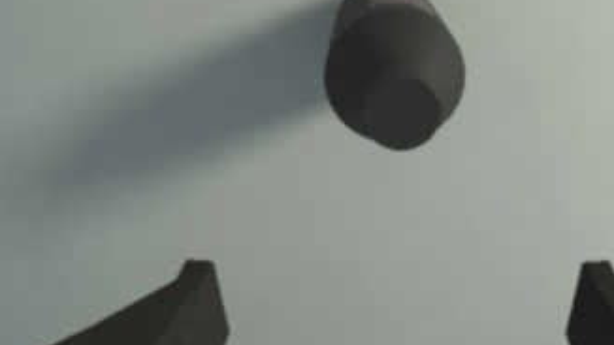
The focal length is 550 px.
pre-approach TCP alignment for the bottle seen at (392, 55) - left by 0.2 centimeters, up by 1.7 centimeters
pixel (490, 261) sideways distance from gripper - right by 7.4 centimeters
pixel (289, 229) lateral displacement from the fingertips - left by 8.0 centimeters
